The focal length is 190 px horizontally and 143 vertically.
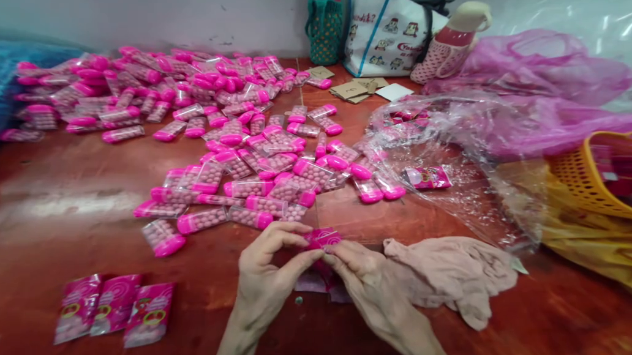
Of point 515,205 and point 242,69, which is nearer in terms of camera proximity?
point 515,205

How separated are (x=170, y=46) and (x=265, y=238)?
770 millimetres

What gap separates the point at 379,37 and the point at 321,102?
0.250 meters

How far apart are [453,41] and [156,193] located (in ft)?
2.360

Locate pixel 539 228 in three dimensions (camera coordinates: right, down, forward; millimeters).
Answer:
(329, 99, 289)

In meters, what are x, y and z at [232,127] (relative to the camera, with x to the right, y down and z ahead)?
(-0.164, -0.133, 0.370)

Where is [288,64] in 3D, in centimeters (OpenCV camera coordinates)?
(-9.2, -49.8, 59.1)

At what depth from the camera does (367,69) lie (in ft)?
1.684

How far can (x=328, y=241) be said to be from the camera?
30.2cm

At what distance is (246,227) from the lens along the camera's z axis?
1.044 feet

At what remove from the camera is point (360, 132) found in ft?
1.395

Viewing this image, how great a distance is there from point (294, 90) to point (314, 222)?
1.486 feet

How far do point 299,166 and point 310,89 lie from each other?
0.337 meters

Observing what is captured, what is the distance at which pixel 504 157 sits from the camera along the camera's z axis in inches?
11.59

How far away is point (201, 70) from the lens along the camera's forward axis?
0.433 m

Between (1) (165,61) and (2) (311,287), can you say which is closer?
(2) (311,287)

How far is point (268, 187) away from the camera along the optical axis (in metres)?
0.328

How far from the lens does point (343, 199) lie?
34.6 centimetres

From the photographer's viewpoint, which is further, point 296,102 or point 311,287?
point 296,102

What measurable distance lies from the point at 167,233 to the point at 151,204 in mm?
70

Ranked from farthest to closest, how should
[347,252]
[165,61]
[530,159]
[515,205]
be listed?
[165,61]
[515,205]
[530,159]
[347,252]

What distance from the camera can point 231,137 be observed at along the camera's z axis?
0.355m

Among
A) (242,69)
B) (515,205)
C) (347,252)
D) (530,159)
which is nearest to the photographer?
(347,252)
